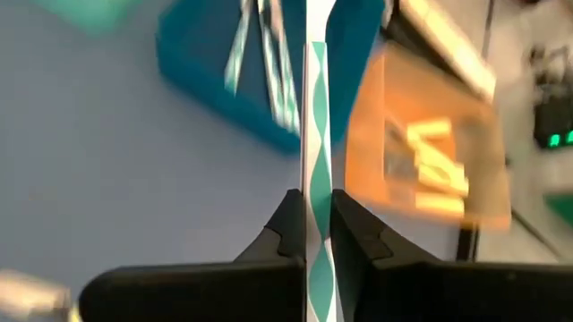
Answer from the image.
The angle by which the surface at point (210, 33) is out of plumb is 89°.
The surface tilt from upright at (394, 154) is 84°.
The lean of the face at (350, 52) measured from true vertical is 6°.
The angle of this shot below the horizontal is 58°.
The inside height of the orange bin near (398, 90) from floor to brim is 5.8 centimetres.
